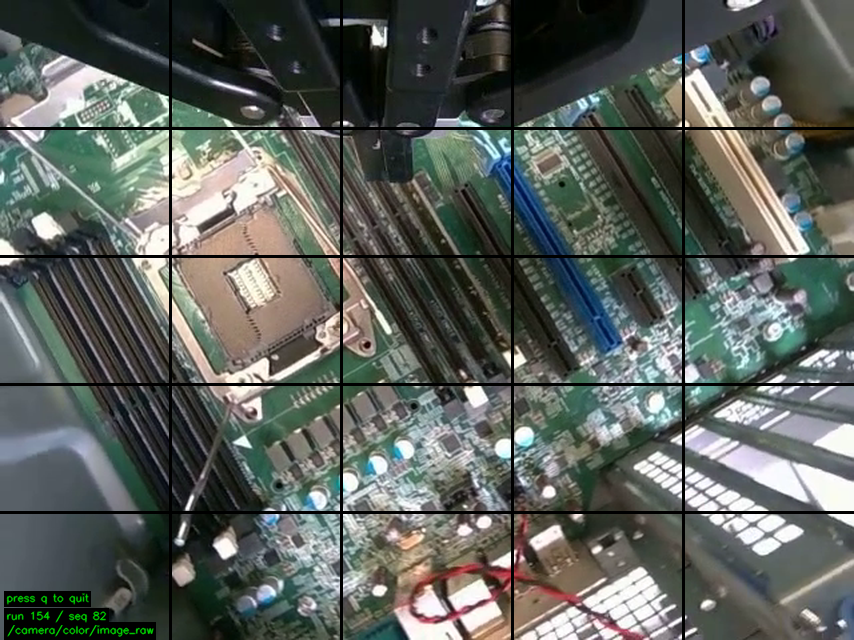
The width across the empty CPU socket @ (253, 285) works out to 48 mm.
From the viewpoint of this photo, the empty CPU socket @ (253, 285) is 224 mm away.
